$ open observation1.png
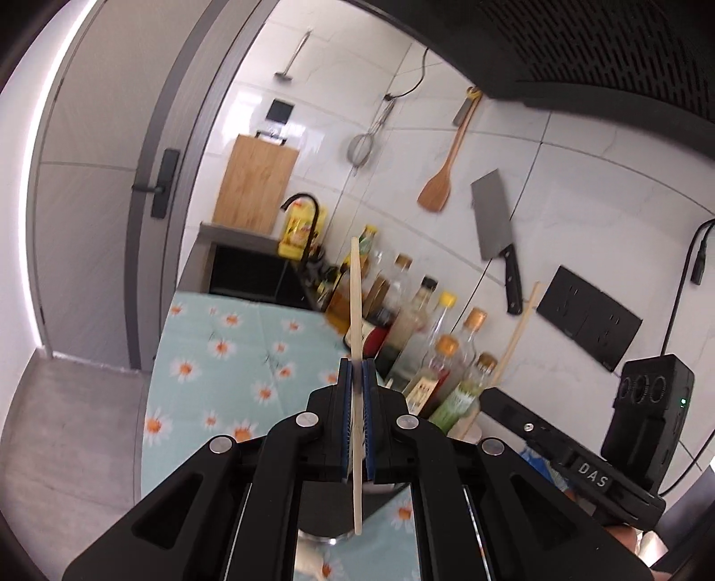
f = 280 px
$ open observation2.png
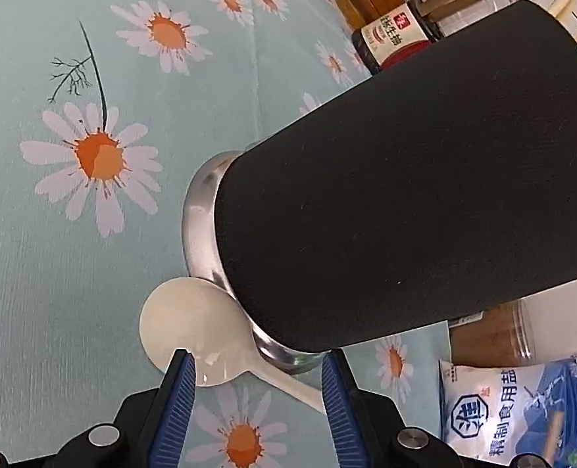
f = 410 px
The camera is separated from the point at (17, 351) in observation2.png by 98 mm.
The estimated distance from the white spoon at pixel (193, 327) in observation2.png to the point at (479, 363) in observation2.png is 299 mm.
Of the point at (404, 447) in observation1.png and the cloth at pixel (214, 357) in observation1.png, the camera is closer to the point at (404, 447) in observation1.png.
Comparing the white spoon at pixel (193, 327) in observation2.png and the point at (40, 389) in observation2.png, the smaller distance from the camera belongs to the point at (40, 389) in observation2.png.
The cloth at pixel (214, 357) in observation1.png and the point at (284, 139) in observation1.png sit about 840 mm from each other.
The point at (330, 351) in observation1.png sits 625 mm from the camera.
